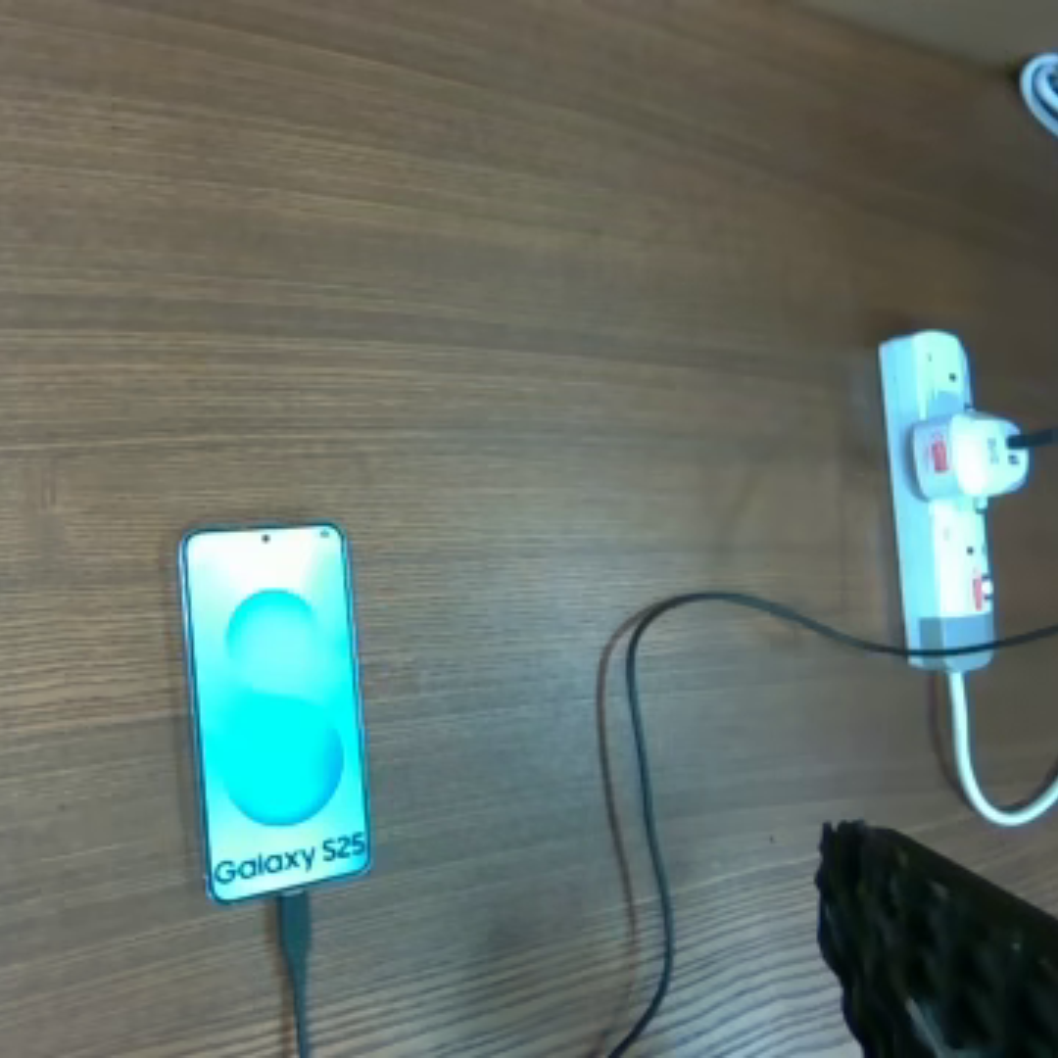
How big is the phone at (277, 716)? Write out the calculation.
Actual span ≈ 14.4 cm
Endpoints: (260, 527), (293, 887)
Apparent span = sqrt((293 - 260)^2 + (887 - 527)^2) = 362 px
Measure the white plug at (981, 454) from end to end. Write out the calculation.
Actual span ≈ 6.5 cm
Endpoints: (916, 458), (1027, 452)
Apparent span = sqrt((1027 - 916)^2 + (458 - 452)^2) = 111 px
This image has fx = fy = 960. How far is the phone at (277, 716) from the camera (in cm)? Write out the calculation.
Depth = focal length * actual span / apparent span = 960 * 14.4 / 362 = 38.2 cm
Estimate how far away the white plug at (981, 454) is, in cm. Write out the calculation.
Depth = focal length * actual span / apparent span = 960 * 6.5 / 111 = 56.2 cm
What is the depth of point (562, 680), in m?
0.459
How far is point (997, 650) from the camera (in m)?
0.621
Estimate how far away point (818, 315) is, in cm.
57.2
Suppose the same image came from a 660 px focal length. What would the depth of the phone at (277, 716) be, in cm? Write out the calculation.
Depth = focal length * actual span / apparent span = 660 * 14.4 / 362 = 26.3 cm
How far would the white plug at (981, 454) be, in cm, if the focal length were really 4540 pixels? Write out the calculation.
Depth = focal length * actual span / apparent span = 4540 * 6.5 / 111 = 265.9 cm
